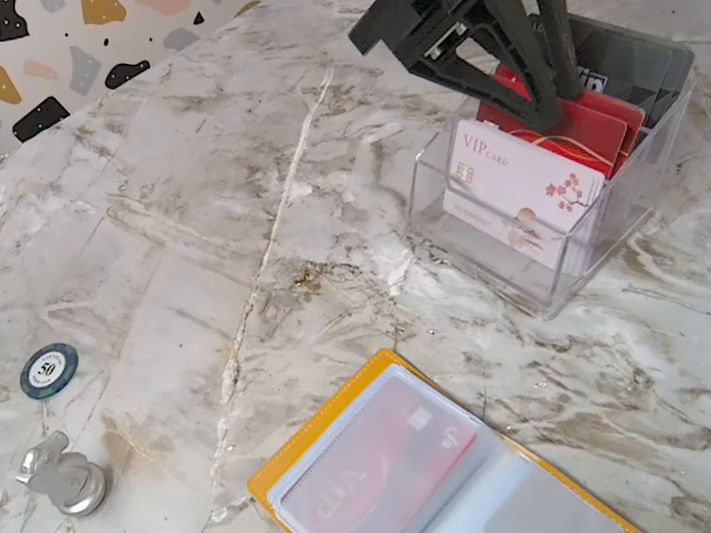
**How long is it, the white card @ (536, 190) in millimetres?**
81 mm.

**Please check if the white card @ (536, 190)'s width goes beyond 30 mm.**
Yes.

